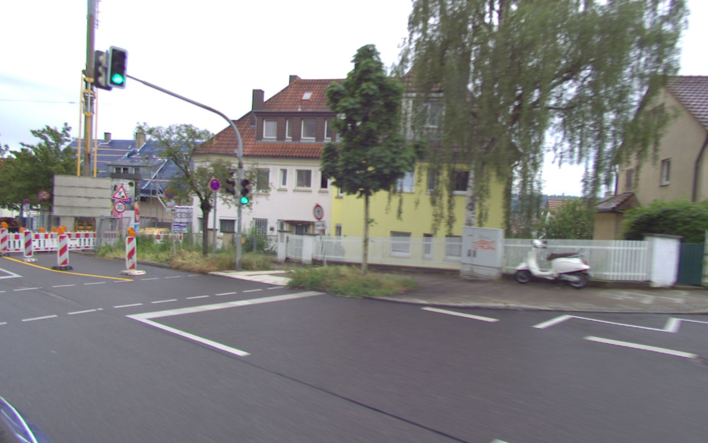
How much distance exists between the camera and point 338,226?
2457 cm

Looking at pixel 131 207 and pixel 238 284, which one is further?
pixel 131 207

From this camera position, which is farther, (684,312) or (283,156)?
(283,156)

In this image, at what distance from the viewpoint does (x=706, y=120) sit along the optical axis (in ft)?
47.3

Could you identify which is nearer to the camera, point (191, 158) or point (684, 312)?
point (684, 312)

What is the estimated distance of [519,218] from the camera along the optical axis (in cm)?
1272

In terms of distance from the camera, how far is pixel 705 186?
14.4m

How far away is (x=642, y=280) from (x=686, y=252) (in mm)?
1302

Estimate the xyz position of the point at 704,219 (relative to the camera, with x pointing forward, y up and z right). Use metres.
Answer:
(10.61, 0.04, 8.94)

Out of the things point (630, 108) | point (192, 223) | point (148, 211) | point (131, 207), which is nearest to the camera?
point (630, 108)

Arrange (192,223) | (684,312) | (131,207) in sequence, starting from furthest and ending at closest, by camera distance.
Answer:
(192,223) → (131,207) → (684,312)

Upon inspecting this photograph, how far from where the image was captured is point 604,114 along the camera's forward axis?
34.5ft

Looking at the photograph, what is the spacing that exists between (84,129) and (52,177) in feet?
16.7

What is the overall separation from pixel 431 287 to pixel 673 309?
16.3ft

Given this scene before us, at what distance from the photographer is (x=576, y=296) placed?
956 cm

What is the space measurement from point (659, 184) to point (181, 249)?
20.2 m

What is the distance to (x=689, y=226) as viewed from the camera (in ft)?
36.6

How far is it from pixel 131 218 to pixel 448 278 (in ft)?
59.5

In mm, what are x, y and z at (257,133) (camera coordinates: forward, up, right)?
(26334, 5320, -5932)

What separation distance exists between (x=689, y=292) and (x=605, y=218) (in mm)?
12865

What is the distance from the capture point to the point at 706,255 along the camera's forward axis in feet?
33.3

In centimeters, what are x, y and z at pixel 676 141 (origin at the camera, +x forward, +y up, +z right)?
(1648, 307, 1278)

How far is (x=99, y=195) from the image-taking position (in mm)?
26593
